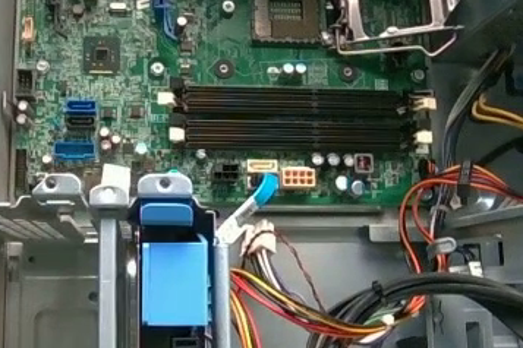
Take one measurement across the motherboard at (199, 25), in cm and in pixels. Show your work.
Physical span ~ 23.9 cm
Opposite edges: (18, 25), (413, 25)
Apparent span = 413 - 18 = 395 px
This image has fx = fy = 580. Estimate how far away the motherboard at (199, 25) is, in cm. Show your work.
Distance from the camera = focal length * physical span / apparent span = 580 * 23.9 / 395 = 35.1 cm
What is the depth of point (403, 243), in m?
0.33
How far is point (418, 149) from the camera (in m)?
0.35
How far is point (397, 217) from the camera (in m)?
0.35
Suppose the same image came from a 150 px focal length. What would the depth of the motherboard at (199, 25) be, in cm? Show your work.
Distance from the camera = focal length * physical span / apparent span = 150 * 23.9 / 395 = 9.1 cm
